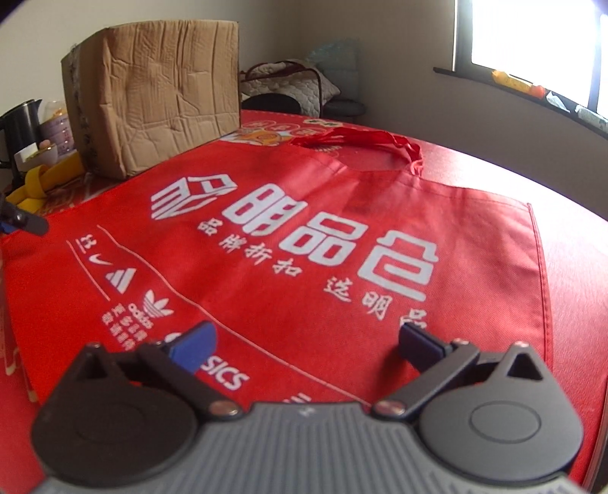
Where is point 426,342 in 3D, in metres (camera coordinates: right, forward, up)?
(0.050, 0.105, -0.034)

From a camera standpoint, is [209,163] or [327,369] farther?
[209,163]

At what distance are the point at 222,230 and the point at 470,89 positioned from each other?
1224 millimetres

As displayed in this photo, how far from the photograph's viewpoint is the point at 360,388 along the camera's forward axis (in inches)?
4.98

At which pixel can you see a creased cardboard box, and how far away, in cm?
[159,95], 34.4 cm

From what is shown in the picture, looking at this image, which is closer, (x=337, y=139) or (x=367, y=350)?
(x=367, y=350)

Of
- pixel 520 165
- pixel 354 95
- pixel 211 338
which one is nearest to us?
pixel 211 338

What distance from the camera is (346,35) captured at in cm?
104.2

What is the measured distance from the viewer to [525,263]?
183 millimetres

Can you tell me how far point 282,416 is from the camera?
5.5cm

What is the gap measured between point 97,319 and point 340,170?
0.29 m

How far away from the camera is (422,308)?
16.6 centimetres

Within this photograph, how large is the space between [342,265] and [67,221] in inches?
12.37

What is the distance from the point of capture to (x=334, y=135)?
1.462ft

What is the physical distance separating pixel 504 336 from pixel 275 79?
1.19 metres

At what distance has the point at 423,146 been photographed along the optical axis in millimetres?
476

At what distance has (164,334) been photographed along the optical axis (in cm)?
14.9

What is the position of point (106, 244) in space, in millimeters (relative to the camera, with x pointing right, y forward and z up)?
(-184, 214, 14)
